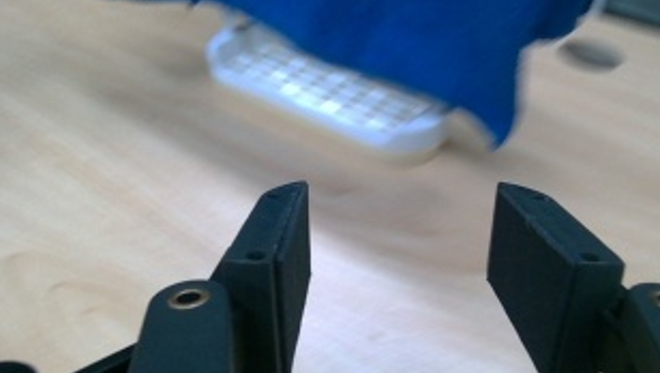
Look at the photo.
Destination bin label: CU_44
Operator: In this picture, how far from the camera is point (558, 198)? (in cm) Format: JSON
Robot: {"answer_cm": 25.4}
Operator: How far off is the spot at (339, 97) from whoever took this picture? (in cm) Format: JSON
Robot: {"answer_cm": 29.0}
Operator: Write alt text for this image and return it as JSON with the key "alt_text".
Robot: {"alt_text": "Open black gripper above a pale wooden surface, facing a blue cloth draped over a white gridded object."}
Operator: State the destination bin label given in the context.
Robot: The destination bin label is CU_44.
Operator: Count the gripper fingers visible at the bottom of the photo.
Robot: There are two gripper fingers.
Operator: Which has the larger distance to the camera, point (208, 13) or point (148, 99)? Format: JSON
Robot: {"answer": "point (208, 13)"}
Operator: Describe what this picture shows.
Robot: A dark two-fingered gripper is open over a light wood-grain surface, with a blue cloth partly covering a white object with a grid pattern on top.
